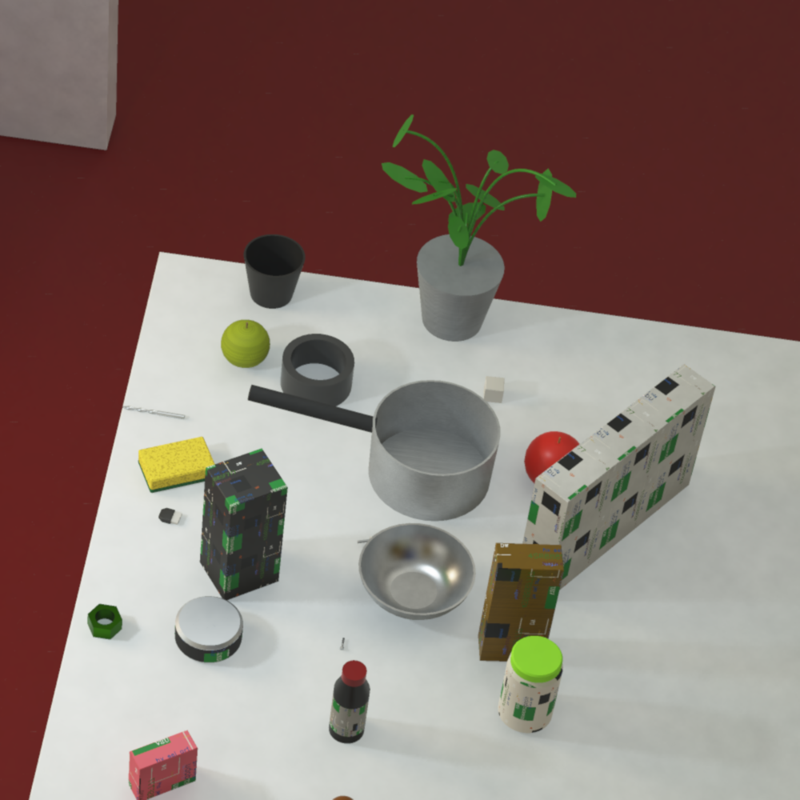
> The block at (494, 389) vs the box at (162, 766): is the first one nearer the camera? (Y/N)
N
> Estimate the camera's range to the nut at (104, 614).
3.27 metres
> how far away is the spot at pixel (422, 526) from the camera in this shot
3.37 metres
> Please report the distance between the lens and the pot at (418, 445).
3.52 metres
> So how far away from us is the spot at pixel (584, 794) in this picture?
3.16 metres
